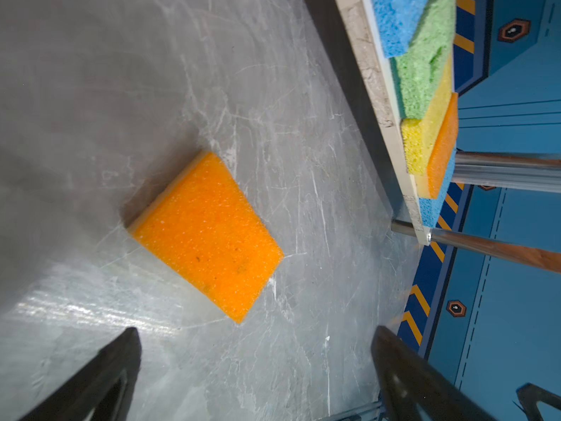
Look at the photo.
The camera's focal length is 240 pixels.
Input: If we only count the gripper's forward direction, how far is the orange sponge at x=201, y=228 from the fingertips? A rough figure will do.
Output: 7 centimetres.
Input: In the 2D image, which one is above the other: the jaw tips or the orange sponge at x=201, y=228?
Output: The orange sponge at x=201, y=228 appears above the jaw tips in the 2D image.
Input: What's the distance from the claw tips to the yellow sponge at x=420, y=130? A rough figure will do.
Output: 24 centimetres.
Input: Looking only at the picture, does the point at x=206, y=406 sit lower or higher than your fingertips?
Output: The point at x=206, y=406 is lower in the picture.
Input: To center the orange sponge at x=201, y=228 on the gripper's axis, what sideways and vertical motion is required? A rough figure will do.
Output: Left 3 centimetres, then up 1 centimetre.
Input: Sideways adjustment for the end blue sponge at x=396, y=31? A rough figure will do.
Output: Right 10 centimetres.
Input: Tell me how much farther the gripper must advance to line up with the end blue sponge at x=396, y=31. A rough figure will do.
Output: 14 centimetres.
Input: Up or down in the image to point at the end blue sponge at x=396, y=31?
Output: Up.
